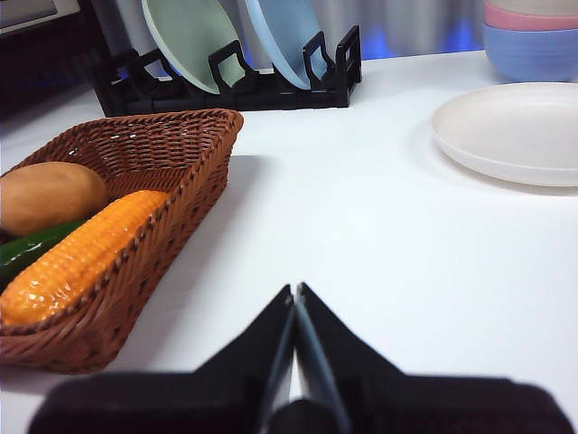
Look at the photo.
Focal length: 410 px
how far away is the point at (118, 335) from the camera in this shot about 25.3 cm
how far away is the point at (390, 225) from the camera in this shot about 33.1 cm
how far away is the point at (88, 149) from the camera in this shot about 44.3 cm
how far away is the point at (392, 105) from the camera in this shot about 55.7 cm
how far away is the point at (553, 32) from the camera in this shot about 45.6 cm
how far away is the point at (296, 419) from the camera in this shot about 11.4 cm
